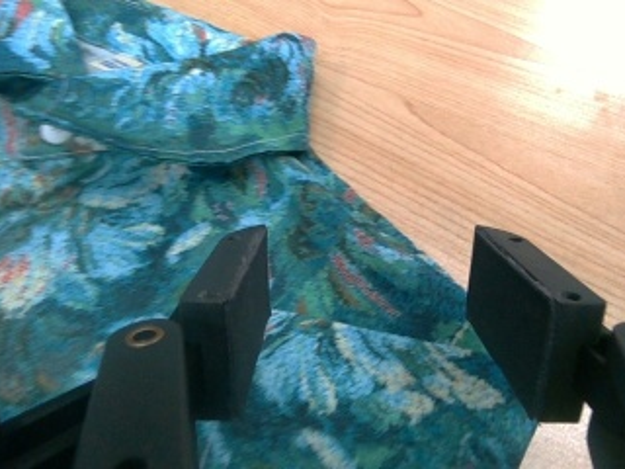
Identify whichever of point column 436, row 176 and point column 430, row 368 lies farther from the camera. Point column 436, row 176
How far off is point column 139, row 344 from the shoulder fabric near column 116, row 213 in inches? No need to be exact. Around 4 inches
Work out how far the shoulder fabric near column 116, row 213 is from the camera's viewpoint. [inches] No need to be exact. Around 6 inches
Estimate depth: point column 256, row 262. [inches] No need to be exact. Around 4 inches
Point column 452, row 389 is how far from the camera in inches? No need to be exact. Around 4 inches
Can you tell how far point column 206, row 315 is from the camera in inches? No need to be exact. Around 3 inches
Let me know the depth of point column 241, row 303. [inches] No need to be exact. Around 3 inches
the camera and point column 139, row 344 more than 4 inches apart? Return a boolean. False
